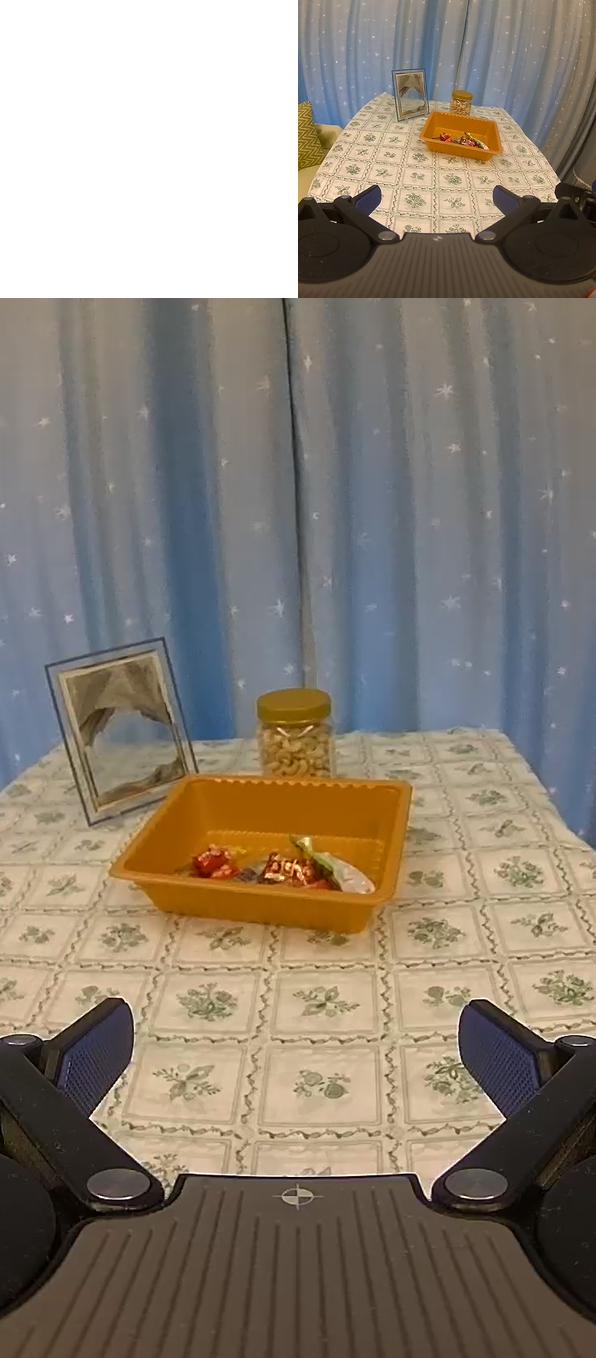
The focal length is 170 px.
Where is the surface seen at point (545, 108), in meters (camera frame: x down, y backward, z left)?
(-0.274, -1.031, -0.691)

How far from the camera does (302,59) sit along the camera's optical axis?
720 mm

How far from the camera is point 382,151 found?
0.551m

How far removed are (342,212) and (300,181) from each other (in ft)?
3.443

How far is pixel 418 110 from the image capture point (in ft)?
2.504

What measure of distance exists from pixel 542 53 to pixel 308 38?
5.173ft

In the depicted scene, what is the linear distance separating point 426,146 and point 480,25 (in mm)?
772

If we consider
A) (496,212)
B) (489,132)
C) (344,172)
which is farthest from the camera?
(489,132)

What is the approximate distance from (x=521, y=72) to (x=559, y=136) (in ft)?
2.364

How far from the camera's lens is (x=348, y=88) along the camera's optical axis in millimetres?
926

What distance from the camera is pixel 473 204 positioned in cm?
42.9

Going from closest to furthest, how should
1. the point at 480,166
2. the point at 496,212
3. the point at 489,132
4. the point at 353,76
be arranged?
the point at 496,212 < the point at 480,166 < the point at 489,132 < the point at 353,76

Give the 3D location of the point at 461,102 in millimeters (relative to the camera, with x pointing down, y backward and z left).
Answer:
(-202, -726, -64)

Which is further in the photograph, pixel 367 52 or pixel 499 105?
pixel 499 105

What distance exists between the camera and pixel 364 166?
0.482m

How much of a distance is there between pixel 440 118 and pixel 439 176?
0.947 ft

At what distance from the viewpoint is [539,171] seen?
1.870ft

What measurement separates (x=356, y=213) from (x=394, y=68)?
3.294ft

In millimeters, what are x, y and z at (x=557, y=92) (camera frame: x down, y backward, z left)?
(-415, -1052, -839)

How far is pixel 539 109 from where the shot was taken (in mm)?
1060

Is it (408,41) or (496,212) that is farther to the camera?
(408,41)

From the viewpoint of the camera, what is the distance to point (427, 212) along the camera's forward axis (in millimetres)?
392

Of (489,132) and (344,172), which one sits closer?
(344,172)
